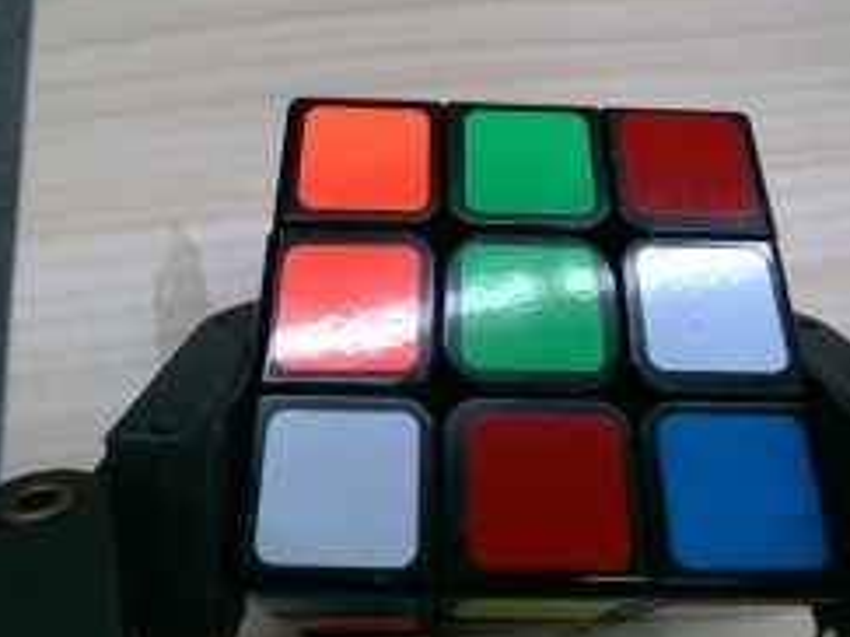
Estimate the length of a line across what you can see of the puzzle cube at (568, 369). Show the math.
Actual size: about 5.7 cm
Opposite edges: (257, 369), (799, 369)
Size in the image = 799 - 257 = 542 px
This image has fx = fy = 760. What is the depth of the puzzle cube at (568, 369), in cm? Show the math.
Distance = focal length * actual size / size in the image = 760 * 5.7 / 542 = 8.0 cm
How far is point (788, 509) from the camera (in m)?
0.073
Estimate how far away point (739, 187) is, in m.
0.090
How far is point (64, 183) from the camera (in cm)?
15.3
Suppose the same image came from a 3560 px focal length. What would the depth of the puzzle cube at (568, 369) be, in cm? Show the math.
Distance = focal length * actual size / size in the image = 3560 * 5.7 / 542 = 37.4 cm
